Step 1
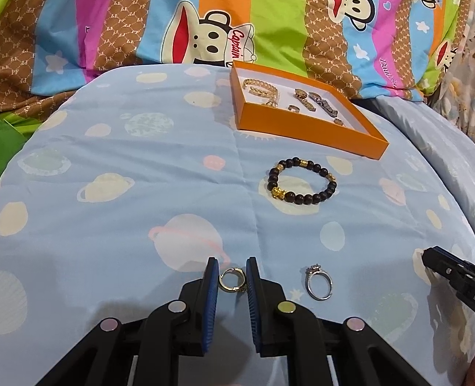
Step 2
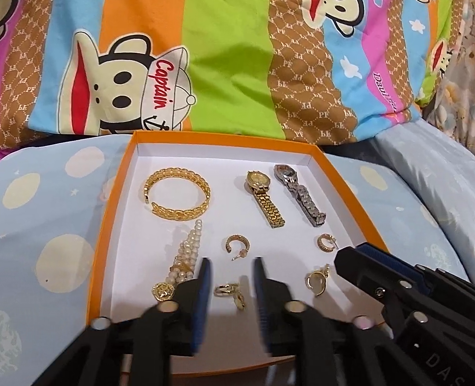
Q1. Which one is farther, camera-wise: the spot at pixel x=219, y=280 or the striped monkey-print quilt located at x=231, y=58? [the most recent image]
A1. The striped monkey-print quilt located at x=231, y=58.

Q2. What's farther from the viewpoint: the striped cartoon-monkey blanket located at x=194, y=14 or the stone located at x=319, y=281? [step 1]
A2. The striped cartoon-monkey blanket.

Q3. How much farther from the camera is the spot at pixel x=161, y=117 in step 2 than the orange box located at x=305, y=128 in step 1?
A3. 57 mm.

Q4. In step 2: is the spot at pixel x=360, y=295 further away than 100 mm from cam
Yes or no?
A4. Yes.

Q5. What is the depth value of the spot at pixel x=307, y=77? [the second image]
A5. 358 mm.

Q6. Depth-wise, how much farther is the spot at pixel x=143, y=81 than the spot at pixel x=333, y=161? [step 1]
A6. 64 mm.

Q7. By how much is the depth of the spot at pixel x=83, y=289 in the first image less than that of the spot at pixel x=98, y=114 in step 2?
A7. 165 mm.

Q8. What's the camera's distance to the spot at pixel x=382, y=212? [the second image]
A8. 237 mm.

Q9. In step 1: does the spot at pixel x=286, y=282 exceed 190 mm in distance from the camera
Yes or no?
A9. No.

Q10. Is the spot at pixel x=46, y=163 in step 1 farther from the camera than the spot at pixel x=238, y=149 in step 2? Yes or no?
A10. No.

